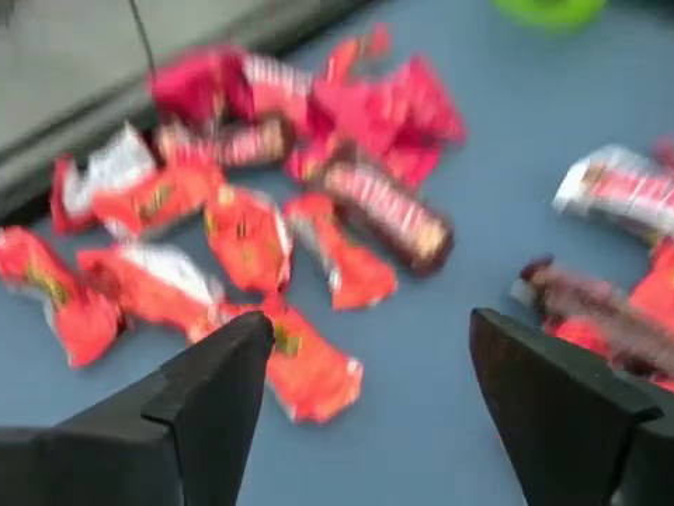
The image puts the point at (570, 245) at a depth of 0.278 meters.
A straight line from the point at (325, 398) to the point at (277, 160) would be 0.150 meters long.
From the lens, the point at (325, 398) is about 0.195 meters away.
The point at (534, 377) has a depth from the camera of 0.079 meters.
